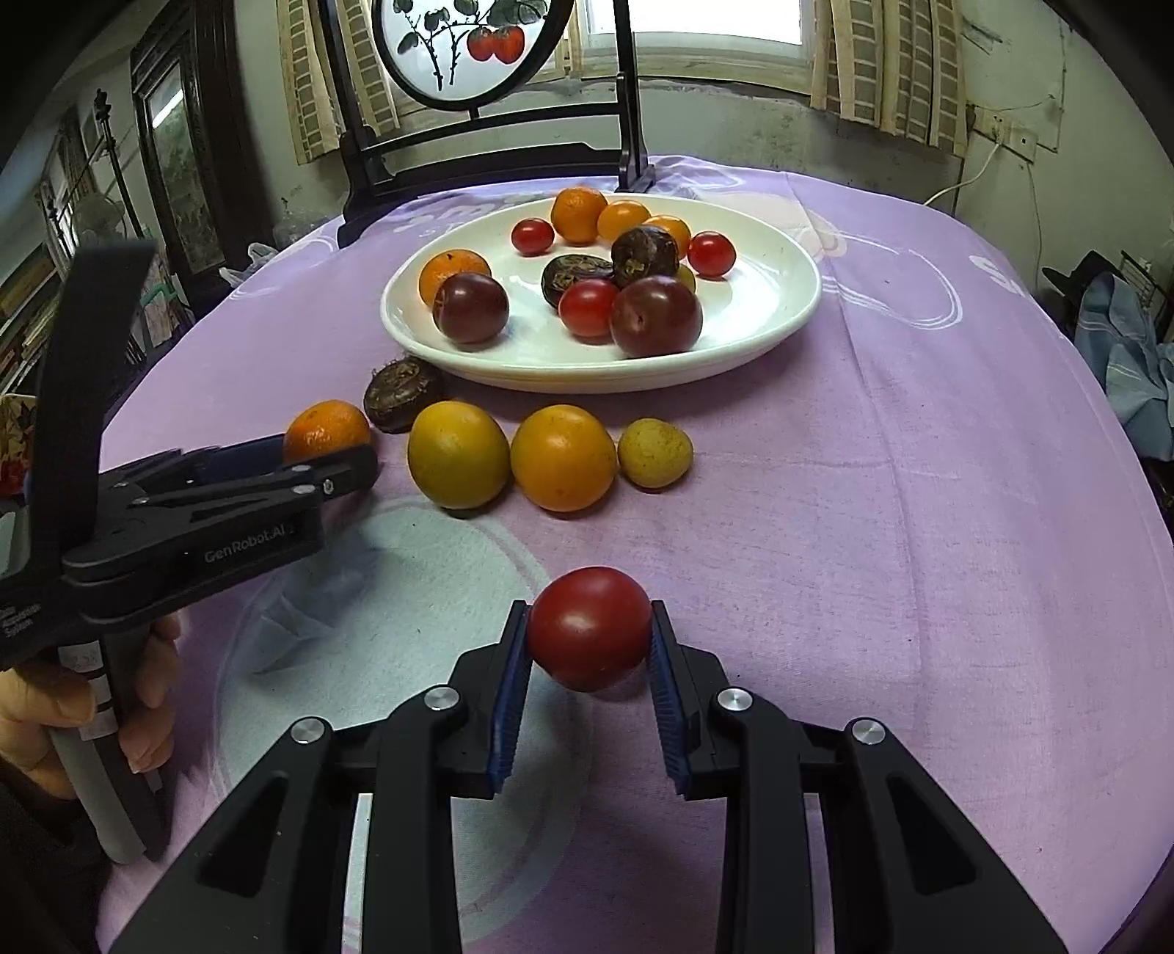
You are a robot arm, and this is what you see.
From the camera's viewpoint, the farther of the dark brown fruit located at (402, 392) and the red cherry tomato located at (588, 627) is the dark brown fruit.
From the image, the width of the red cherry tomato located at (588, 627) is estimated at 3.1 centimetres.
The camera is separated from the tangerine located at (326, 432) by 16.3 centimetres.
